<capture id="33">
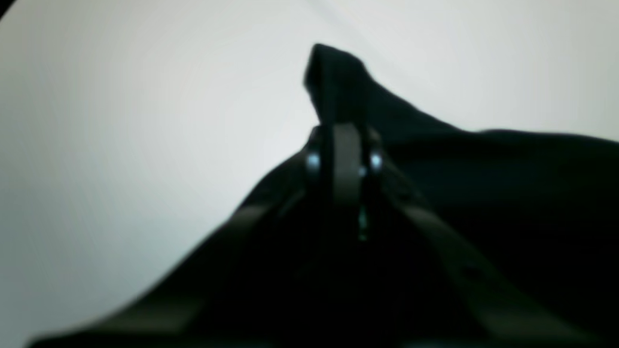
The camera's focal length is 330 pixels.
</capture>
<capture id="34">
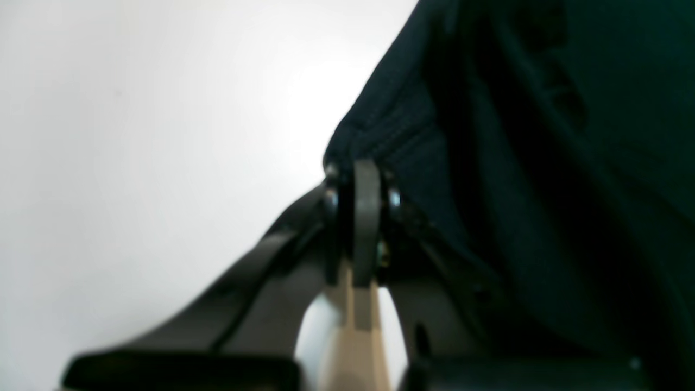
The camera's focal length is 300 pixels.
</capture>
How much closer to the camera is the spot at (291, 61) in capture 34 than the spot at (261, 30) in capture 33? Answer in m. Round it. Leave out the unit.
0.16

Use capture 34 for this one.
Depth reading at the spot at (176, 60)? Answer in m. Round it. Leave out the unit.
0.12

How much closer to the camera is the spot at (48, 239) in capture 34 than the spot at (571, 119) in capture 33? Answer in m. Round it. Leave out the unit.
0.13

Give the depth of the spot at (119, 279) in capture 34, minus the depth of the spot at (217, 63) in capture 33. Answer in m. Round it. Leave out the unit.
-0.17

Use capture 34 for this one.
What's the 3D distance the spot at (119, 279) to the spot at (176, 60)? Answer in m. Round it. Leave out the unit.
0.09

